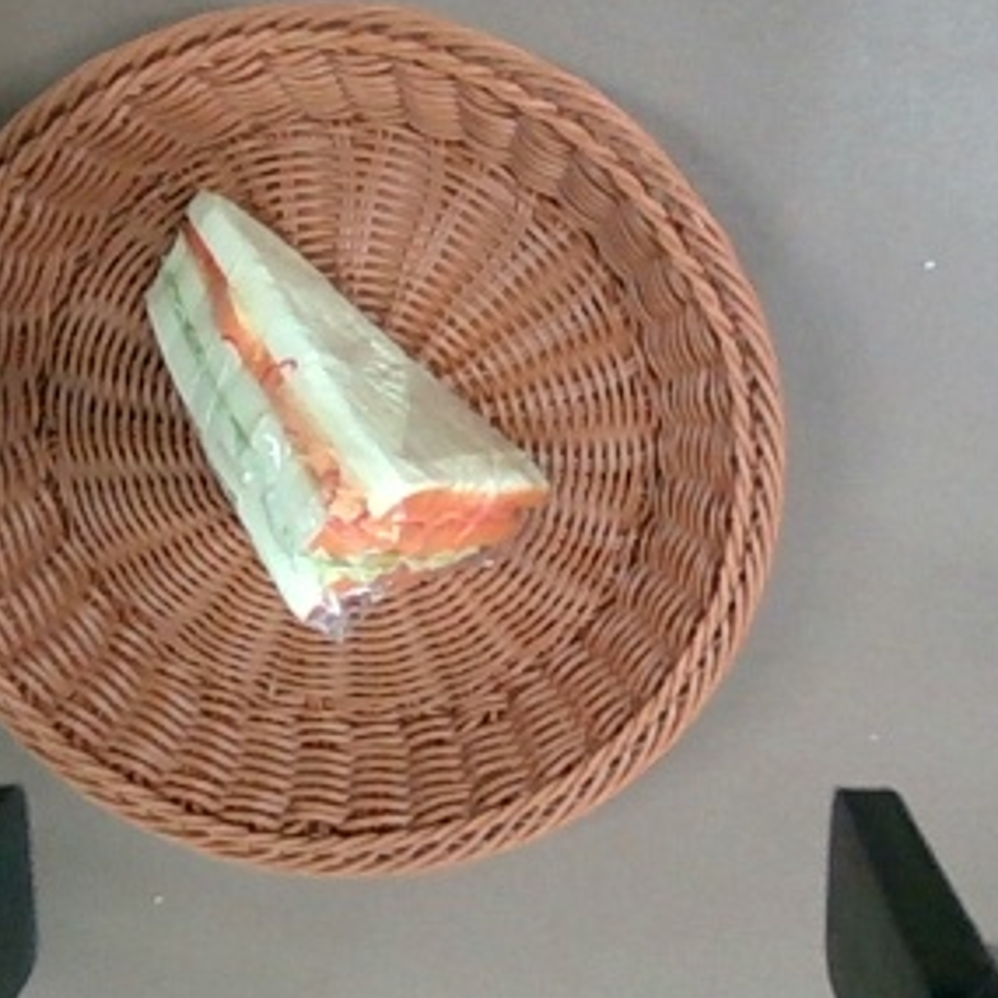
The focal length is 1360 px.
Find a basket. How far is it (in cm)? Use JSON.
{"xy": [604, 677], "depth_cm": 47.5}
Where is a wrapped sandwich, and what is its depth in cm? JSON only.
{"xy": [330, 414], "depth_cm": 37.9}
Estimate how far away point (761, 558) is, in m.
0.440
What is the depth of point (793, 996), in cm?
53.8
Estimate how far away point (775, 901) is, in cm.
52.9
